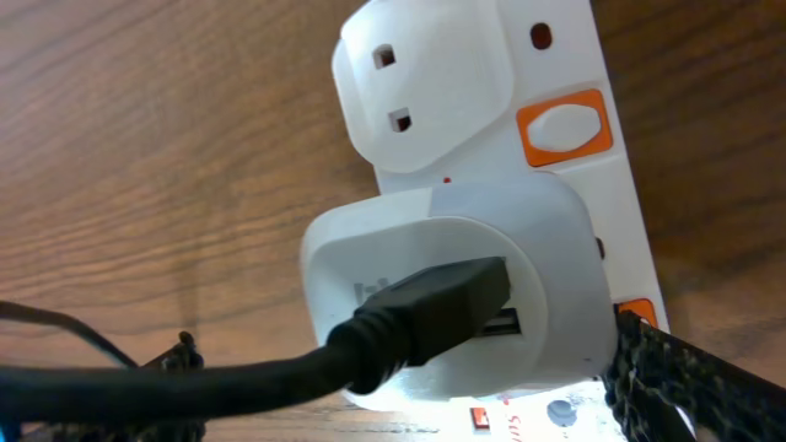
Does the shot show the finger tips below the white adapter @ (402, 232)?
yep
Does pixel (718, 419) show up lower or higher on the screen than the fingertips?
lower
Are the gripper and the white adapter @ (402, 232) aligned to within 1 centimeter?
nope
